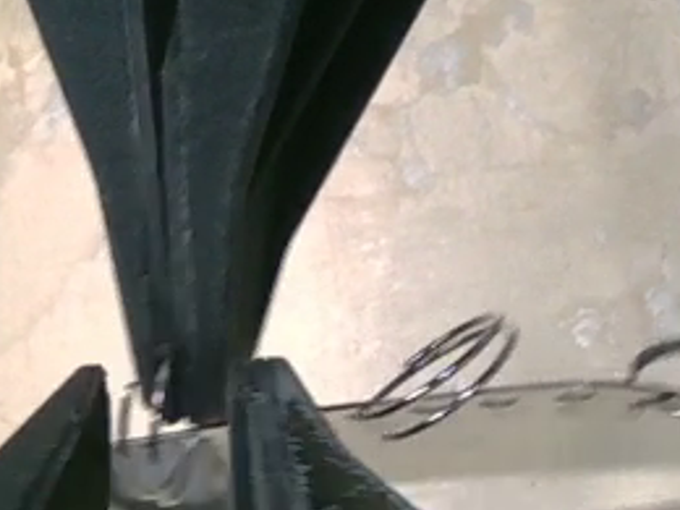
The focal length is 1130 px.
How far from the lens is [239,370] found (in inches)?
6.26

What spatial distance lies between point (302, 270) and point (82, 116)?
28.9 cm

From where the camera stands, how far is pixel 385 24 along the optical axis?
17.2cm

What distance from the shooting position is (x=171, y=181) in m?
0.14

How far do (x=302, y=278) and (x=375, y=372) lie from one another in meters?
0.05

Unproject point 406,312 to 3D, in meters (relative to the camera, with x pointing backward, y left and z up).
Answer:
(-0.396, -0.022, -0.020)

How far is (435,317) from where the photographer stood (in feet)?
1.28

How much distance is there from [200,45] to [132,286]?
0.122 feet

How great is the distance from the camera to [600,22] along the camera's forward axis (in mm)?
394

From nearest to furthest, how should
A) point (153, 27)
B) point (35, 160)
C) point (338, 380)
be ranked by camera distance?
1. point (153, 27)
2. point (338, 380)
3. point (35, 160)

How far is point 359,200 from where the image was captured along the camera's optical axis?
16.53 inches

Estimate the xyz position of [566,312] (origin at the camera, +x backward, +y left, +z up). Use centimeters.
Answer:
(-36.7, -7.1, -1.8)

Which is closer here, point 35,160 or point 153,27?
point 153,27

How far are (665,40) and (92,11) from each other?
0.952ft

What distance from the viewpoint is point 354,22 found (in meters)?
0.17

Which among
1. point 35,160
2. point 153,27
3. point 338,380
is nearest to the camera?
point 153,27

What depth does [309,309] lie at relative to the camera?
41.6 centimetres

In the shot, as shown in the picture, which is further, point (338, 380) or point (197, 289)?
point (338, 380)

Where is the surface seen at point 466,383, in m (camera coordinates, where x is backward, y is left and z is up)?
(-0.377, -0.041, -0.042)

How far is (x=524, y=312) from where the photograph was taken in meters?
0.37

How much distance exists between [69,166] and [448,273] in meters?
0.20
